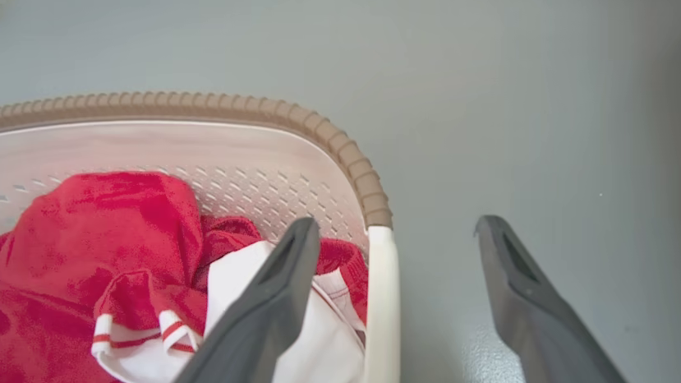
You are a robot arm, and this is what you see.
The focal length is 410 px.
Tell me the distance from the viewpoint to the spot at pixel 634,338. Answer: ~8.9 in
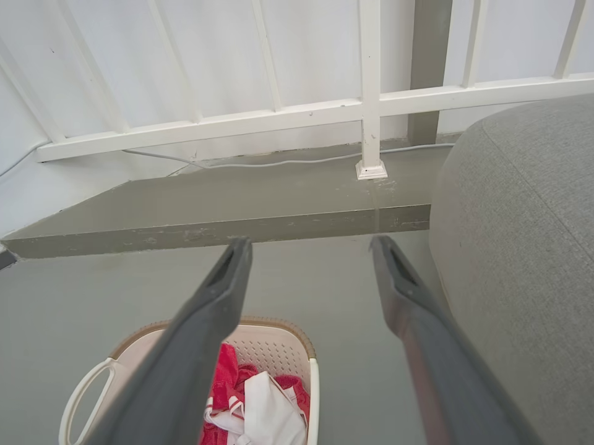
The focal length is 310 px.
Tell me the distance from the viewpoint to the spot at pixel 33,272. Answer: ~31.1 in
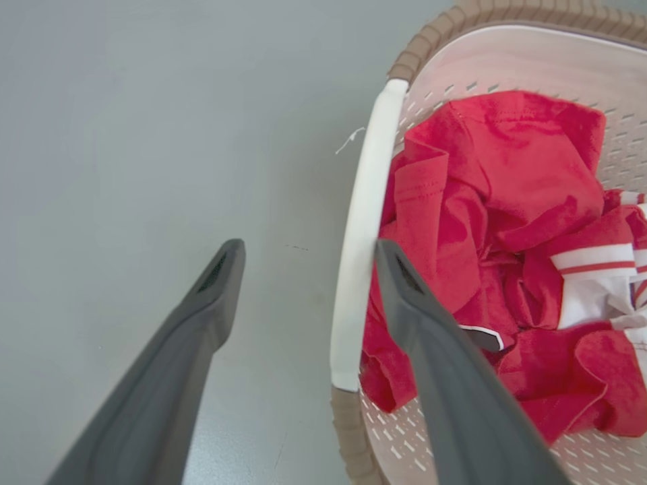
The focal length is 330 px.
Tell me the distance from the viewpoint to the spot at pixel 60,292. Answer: ~9.7 in
